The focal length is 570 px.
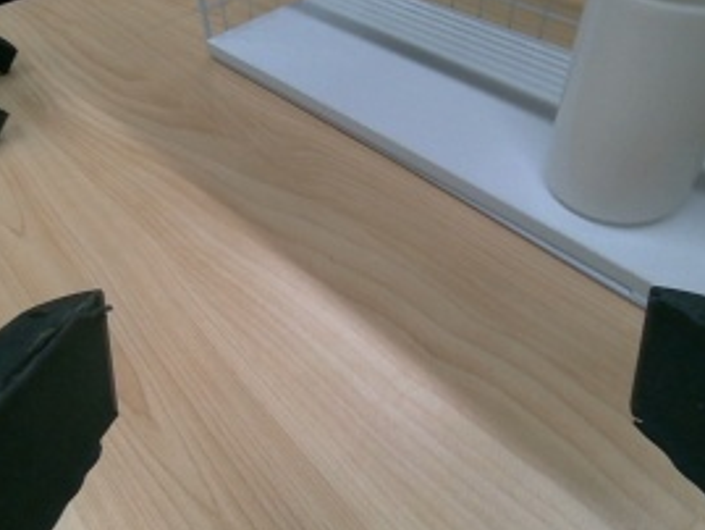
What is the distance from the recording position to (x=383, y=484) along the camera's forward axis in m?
0.21

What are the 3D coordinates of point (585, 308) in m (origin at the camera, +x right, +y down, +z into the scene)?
(0.106, 0.020, 0.266)

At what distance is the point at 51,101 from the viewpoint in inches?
15.59

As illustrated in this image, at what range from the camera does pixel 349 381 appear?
0.793 feet

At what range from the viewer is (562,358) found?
0.25 m

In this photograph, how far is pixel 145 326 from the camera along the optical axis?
0.860 ft

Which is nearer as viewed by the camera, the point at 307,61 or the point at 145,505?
the point at 145,505

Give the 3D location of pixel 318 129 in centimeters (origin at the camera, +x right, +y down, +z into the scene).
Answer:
(-2.2, -8.5, 36.1)

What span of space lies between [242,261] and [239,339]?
0.05m

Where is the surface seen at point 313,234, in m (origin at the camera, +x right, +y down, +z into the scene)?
(-0.021, -0.016, 0.300)

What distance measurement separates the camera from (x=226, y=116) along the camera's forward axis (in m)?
0.38

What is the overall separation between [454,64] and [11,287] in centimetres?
29.6

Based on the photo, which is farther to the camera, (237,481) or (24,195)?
(24,195)

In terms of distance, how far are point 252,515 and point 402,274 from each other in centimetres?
13.0

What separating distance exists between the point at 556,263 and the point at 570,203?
0.03 m

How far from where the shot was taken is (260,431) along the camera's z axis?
227 millimetres

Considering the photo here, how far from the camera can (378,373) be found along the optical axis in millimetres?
244

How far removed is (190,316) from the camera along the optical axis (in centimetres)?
26.6

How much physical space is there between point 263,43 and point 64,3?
23.3 cm

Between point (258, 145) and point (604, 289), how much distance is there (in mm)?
211

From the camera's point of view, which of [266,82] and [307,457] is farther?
[266,82]
